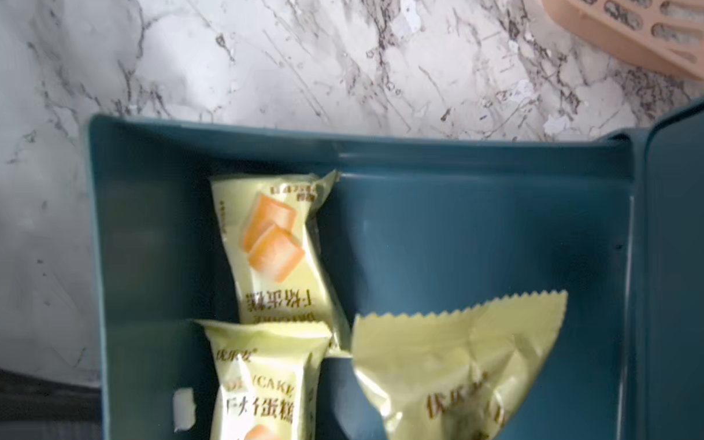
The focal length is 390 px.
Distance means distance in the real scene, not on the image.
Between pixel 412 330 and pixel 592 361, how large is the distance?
5.33 inches

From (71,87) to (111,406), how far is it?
131 mm

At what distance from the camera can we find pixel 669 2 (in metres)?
0.172

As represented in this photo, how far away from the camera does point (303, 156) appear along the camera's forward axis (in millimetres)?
162

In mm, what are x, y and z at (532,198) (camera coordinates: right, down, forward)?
(85, -10, 171)

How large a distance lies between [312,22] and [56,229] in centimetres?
13.7

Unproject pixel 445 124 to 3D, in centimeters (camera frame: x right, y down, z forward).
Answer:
(4.5, -4.1, 17.9)

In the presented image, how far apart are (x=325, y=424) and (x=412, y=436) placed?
0.114 metres

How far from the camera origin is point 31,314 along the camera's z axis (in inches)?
7.55

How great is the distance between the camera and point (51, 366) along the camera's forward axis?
19.0cm

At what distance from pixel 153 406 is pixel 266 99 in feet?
0.396

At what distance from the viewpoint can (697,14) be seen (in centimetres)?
16.9

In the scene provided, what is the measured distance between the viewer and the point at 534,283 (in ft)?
0.553

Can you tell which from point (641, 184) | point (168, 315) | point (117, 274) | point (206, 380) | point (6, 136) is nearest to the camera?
point (641, 184)

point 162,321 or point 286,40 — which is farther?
point 286,40

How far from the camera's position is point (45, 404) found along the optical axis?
0.138m

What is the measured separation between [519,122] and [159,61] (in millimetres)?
159

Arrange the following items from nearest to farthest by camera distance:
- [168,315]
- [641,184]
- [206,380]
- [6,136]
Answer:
1. [641,184]
2. [168,315]
3. [206,380]
4. [6,136]

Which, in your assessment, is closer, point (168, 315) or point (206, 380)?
point (168, 315)

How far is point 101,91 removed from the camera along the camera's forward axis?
0.631ft

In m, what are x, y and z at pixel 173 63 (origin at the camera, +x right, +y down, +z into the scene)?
(-0.073, -0.060, 0.190)

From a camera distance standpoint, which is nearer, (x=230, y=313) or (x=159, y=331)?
(x=159, y=331)

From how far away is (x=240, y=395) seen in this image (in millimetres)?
151
